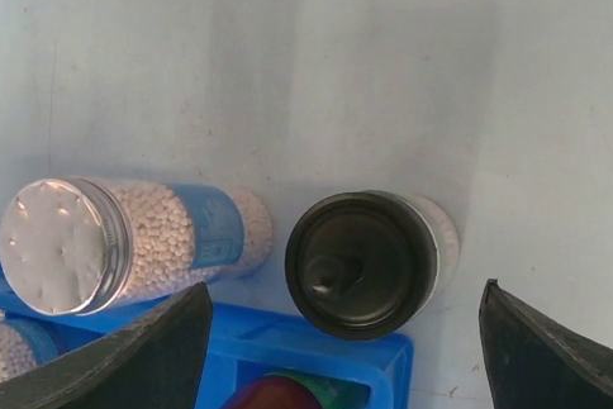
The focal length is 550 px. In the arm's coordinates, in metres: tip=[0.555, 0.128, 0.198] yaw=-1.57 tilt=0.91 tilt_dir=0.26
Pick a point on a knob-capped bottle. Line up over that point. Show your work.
Knob-capped bottle: at (366, 264)
Where the gripper would land: (399, 275)
Offset right in the picture ≈ -0.013 m
Offset up in the picture ≈ 0.004 m
Picture right, in the arm's axes = (cos(yaw), sin(yaw)) = (cos(-1.57), sin(-1.57)) = (0.001, -1.000)
Picture up, in the arm's axes = (-sin(yaw), cos(yaw)) = (1.000, 0.001)
Move = offset right × picture right + offset up × picture up = -0.013 × (0.001, -1.000) + 0.004 × (1.000, 0.001) = (0.004, 0.013) m
Goal = tip + move = (0.555, 0.128) + (0.004, 0.013) = (0.559, 0.141) m
Distance to move = √(0.004² + 0.013²) = 0.014 m
Lined up to begin with (within 0.02 m)? 0.014 < 0.02, so yes
